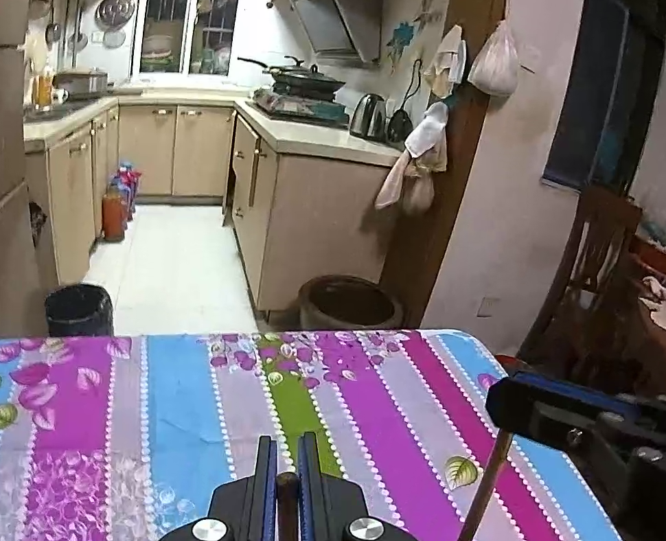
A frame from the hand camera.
Locate a striped tablecloth with one point. Don't guess: give "unknown" if it isn't shown. (163,417)
i need the depth for the spot at pixel (65,211) 145.9 centimeters.
